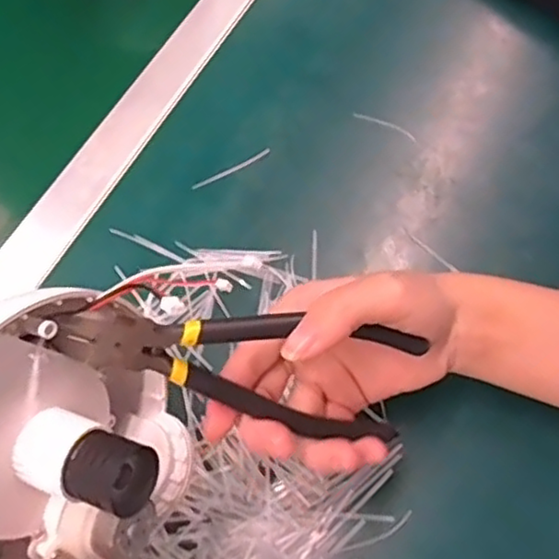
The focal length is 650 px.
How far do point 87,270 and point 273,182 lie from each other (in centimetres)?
12.7

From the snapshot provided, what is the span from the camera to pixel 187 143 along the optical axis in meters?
0.438

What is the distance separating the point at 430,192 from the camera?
0.403m

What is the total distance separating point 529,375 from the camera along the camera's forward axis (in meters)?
0.308

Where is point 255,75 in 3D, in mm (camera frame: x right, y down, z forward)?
(-17, -147, 450)

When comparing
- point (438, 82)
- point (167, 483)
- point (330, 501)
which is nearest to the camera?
point (167, 483)

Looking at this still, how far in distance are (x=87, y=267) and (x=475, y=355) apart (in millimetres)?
234

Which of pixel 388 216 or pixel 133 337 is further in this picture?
pixel 388 216

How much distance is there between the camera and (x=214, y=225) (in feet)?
1.351

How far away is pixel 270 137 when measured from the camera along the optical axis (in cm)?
43.2

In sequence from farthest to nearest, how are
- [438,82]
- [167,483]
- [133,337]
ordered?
[438,82] > [167,483] > [133,337]

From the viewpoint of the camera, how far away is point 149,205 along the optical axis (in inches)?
16.65

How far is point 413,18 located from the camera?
0.461m

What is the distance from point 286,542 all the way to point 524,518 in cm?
11.4

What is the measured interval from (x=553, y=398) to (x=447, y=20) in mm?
287

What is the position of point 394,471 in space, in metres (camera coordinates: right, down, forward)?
(0.058, 0.093, 0.340)

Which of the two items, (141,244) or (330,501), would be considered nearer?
(330,501)

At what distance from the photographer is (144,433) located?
29.8 centimetres

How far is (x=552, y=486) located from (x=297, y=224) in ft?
0.640

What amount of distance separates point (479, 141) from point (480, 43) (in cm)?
8.8

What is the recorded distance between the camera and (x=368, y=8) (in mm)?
473

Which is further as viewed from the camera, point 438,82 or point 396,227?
point 438,82

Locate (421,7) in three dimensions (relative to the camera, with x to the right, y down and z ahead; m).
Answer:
(0.108, -0.208, 0.466)
